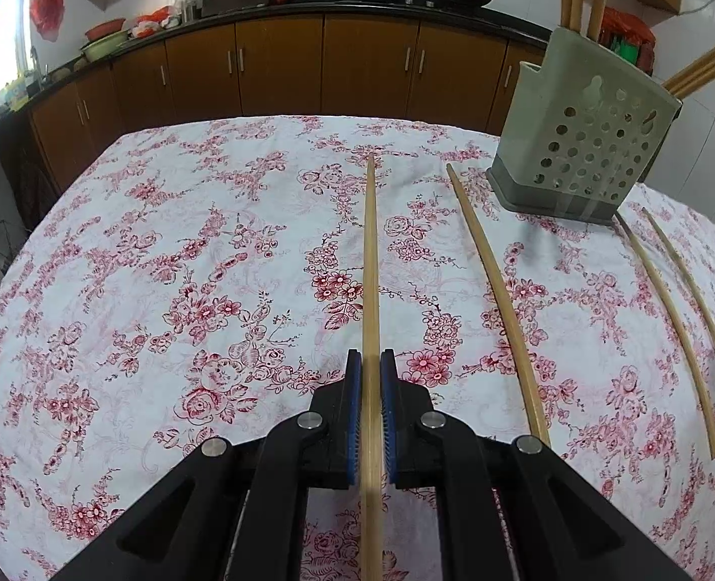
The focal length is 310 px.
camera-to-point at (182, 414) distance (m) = 0.112
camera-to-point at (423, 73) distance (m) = 1.048
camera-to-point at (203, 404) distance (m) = 0.116
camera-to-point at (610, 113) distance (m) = 0.132
